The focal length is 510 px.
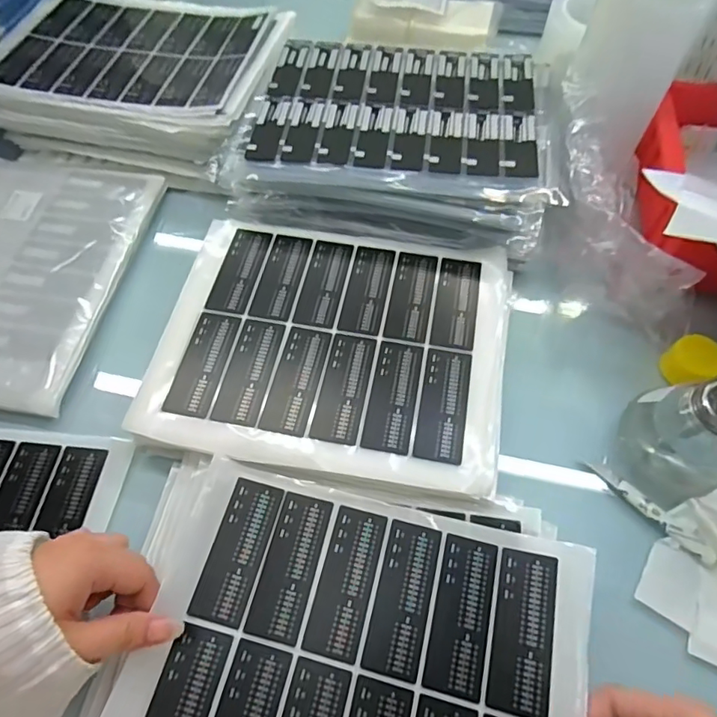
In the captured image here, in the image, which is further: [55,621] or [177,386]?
[177,386]

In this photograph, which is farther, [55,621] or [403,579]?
[403,579]

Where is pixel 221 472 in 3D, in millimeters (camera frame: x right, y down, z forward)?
(-99, 83, 371)

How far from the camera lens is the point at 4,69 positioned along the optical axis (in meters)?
0.525

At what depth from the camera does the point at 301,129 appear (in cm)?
47.0

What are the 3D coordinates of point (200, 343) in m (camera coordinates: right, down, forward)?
(-0.130, -0.012, 0.422)

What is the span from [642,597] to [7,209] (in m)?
0.652

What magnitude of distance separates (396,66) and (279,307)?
0.926 ft

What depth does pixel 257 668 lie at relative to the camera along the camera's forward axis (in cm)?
31.8

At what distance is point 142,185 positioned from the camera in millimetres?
536

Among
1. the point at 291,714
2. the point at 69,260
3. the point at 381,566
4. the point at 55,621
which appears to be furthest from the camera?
the point at 69,260

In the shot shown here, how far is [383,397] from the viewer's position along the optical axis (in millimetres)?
395

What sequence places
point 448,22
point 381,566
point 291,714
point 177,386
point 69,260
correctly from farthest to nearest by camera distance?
point 448,22
point 69,260
point 177,386
point 381,566
point 291,714

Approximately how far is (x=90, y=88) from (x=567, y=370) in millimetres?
563

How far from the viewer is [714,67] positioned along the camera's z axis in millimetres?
493

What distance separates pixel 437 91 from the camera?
493 millimetres

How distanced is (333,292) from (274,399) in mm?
111

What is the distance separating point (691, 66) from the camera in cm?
53.7

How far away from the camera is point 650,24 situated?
425 mm

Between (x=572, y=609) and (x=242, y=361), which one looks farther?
(x=242, y=361)

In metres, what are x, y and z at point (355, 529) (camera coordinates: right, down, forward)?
(-0.002, 0.120, 0.360)

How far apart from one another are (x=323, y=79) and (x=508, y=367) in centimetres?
34.7

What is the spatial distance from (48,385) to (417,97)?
0.419 m
